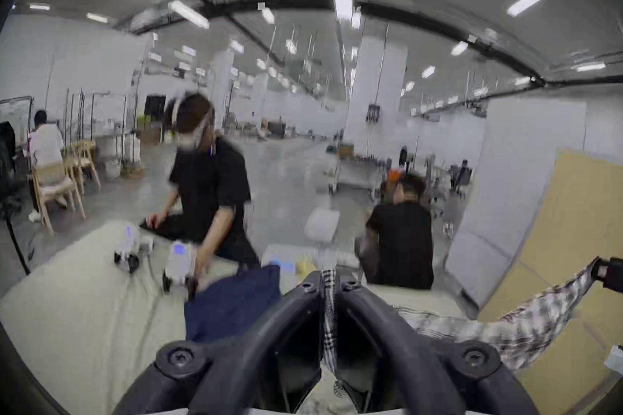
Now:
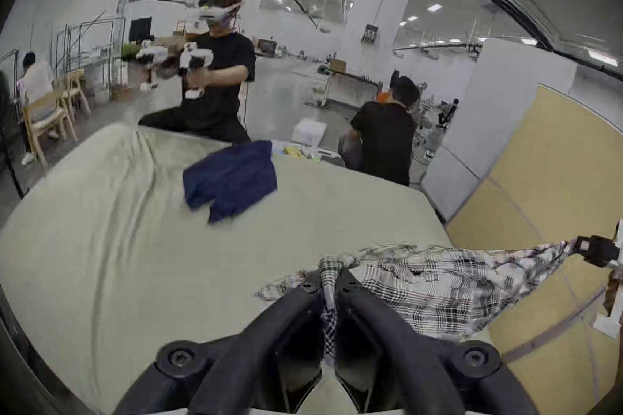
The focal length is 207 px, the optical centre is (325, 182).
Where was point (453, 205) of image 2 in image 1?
[484, 291]
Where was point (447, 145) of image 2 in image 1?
[470, 226]
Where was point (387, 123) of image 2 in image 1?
[404, 223]
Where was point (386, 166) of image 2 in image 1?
[406, 266]
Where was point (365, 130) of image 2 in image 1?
[381, 229]
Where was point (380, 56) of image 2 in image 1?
[385, 131]
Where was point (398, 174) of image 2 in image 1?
[421, 273]
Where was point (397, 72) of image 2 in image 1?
[404, 151]
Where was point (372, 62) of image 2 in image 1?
[378, 139]
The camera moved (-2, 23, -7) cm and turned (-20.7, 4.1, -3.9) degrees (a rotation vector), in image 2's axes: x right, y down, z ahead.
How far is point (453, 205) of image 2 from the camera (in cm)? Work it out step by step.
In image 1: (484, 291)
Lens distortion: too large to triangulate
Depth ≈ 165.3 cm
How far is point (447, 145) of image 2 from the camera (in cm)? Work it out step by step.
In image 1: (470, 226)
Lens distortion: too large to triangulate
Depth ≈ 179.2 cm
